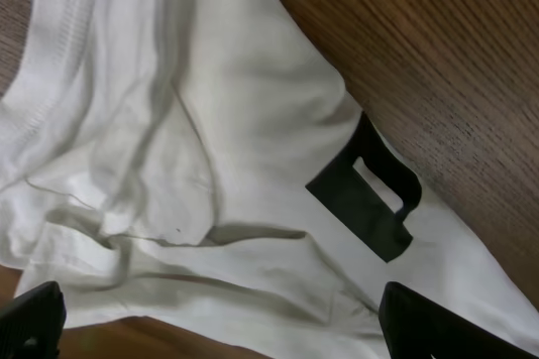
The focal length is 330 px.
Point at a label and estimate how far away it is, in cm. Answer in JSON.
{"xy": [367, 192], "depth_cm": 18.9}
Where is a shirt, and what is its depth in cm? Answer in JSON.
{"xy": [153, 151], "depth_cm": 16.6}
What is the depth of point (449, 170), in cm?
18.7
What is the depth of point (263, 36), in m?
0.141
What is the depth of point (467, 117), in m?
0.168
